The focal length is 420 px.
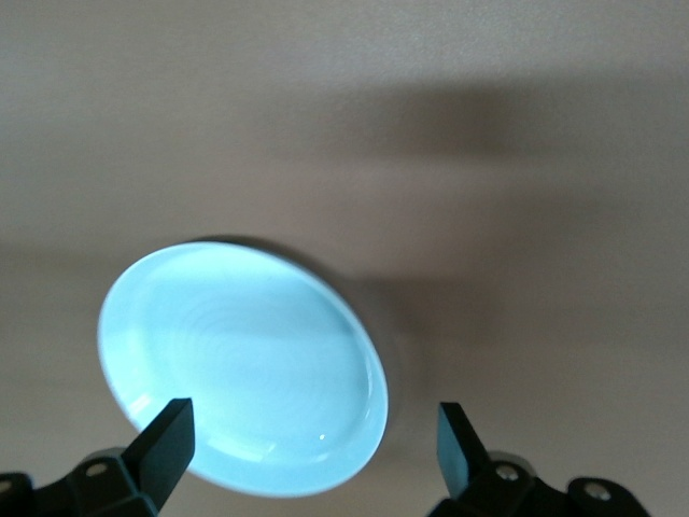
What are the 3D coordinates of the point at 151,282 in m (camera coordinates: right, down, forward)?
(-0.118, 0.014, 0.250)

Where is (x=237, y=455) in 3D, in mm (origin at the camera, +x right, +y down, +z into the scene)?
(-78, 138, 294)

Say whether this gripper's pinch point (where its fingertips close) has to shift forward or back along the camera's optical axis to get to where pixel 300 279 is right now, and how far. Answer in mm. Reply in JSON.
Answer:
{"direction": "forward", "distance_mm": 65}

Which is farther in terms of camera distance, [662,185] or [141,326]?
[141,326]

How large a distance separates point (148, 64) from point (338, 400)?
212 millimetres

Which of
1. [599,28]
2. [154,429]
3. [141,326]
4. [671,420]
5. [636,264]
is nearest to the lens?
[154,429]

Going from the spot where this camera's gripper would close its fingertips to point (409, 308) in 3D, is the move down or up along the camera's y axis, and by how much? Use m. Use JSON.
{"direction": "up", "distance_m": 0.034}

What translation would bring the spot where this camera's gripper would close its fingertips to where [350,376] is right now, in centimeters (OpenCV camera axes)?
(1.3, 0.9, 8.3)

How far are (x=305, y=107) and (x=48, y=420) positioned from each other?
1.105ft

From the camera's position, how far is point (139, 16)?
0.641 feet

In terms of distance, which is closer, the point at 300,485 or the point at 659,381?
the point at 659,381

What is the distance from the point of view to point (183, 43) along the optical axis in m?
0.20

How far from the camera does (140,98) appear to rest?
8.32 inches

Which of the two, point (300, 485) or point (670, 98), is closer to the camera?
point (670, 98)

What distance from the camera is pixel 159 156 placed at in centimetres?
22.2

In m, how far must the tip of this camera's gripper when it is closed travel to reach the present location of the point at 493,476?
0.08

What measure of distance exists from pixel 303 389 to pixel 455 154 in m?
0.17

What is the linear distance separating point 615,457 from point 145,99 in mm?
320

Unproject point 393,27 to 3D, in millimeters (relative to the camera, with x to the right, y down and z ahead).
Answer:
(19, -98, 174)

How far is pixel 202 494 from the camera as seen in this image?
0.33 meters

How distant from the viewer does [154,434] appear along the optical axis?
123mm

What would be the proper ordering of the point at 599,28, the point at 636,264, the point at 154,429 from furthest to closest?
1. the point at 636,264
2. the point at 599,28
3. the point at 154,429

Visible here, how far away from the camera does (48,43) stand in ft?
0.69

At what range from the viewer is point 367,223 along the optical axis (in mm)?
211

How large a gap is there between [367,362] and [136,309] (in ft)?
0.49

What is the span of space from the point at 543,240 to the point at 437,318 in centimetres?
6.6

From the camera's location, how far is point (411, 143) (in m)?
0.19
